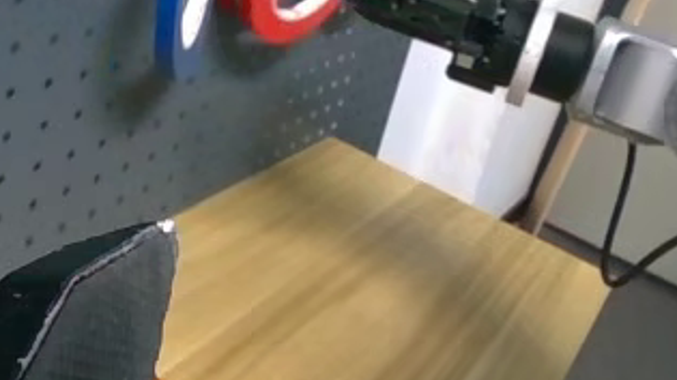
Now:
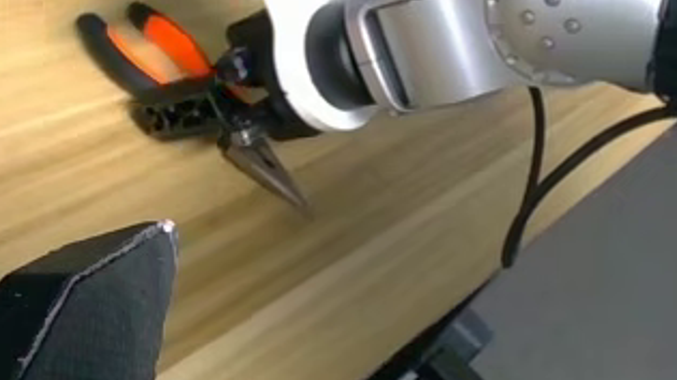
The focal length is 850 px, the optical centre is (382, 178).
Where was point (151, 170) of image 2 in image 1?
out of view
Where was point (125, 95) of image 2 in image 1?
out of view
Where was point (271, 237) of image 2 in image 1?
out of view
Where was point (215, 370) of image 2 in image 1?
out of view
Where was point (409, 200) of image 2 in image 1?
out of view
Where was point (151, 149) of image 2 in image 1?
out of view
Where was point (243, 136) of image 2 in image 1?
out of view
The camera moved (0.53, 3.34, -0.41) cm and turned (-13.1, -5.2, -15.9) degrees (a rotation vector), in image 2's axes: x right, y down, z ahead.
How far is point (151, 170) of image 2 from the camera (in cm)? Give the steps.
Same point in image 1: out of view, so can't triangulate
Depth by eye ≈ 41.8 cm
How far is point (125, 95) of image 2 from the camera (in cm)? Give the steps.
Same point in image 1: out of view, so can't triangulate
Depth by eye ≈ 44.1 cm
